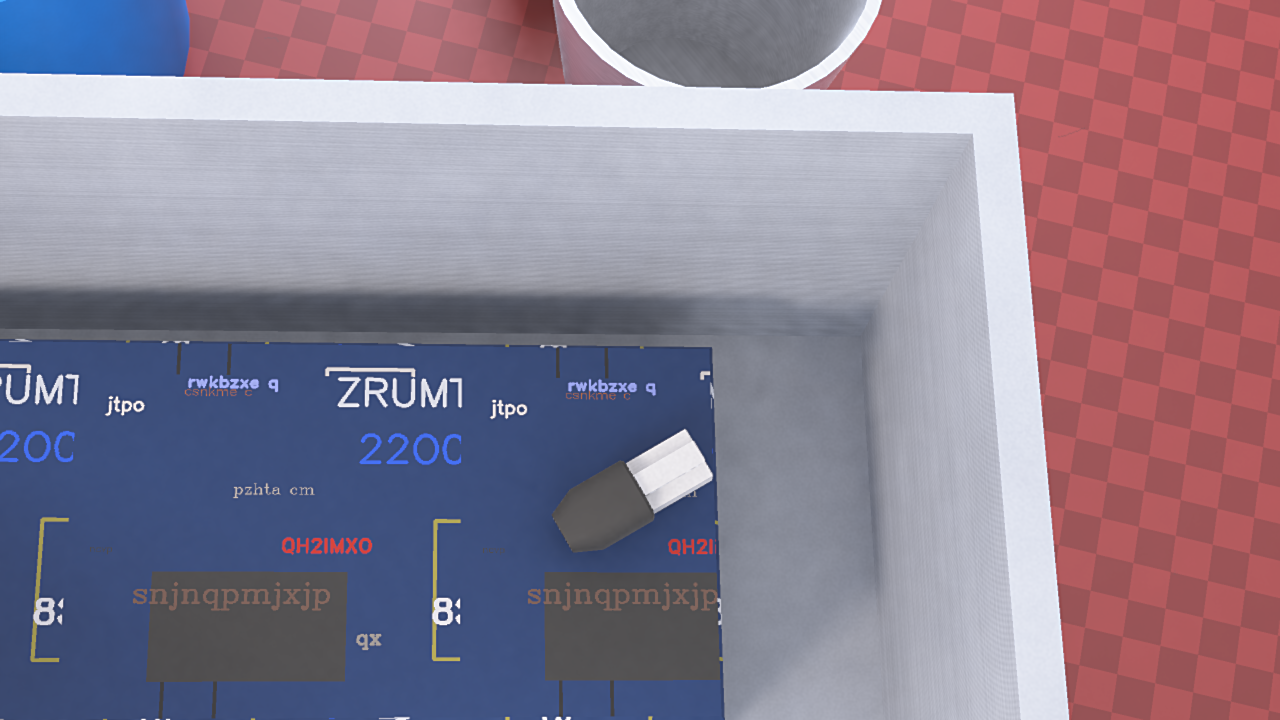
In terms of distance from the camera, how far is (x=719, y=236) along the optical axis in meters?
0.471

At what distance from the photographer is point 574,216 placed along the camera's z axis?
45.9 cm

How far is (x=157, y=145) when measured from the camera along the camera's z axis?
1.380 ft

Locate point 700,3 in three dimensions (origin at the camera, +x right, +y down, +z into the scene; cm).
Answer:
(1.5, -8.9, 54.2)

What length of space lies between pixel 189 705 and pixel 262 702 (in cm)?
1.5

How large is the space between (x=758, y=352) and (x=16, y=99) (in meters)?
0.196

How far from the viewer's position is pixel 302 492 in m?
0.467

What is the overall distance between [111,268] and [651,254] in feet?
0.392

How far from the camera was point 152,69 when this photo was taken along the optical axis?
0.516 meters

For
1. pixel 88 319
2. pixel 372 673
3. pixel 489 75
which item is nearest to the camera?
pixel 372 673

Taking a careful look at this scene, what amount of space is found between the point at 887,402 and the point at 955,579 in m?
0.075

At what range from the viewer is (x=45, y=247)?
0.468 metres

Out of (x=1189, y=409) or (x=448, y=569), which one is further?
(x=1189, y=409)

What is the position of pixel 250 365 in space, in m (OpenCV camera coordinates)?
(-0.085, 0.001, 0.475)

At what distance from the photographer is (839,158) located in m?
0.434

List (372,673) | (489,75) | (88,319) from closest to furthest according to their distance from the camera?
(372,673)
(88,319)
(489,75)

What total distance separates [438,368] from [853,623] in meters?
0.116

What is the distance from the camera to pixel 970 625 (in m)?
0.423

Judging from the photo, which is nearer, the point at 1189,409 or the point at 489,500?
the point at 489,500

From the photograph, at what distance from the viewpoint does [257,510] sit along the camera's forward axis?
1.525 ft

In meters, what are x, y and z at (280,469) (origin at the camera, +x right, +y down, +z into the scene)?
(-0.078, 0.024, 0.468)

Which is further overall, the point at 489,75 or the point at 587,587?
the point at 489,75

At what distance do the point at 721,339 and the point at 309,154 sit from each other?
139 mm
